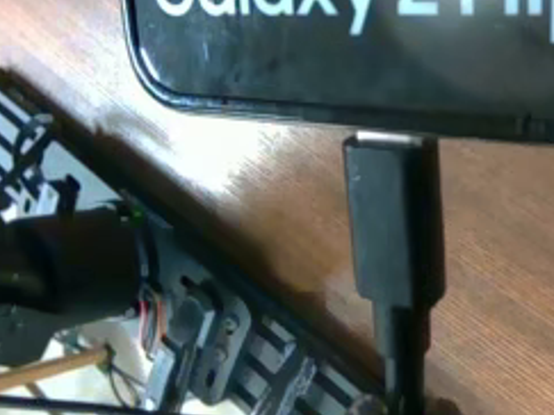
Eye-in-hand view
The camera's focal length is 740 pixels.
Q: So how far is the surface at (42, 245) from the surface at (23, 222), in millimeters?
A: 20 millimeters.
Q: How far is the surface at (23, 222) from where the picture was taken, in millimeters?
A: 403 millimeters.
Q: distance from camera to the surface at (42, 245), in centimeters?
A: 39.2 centimeters.
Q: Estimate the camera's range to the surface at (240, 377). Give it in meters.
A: 0.413 meters.
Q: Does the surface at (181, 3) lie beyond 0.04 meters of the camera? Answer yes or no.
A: Yes.
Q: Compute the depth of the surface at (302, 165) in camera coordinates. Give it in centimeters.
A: 39.5 centimeters.
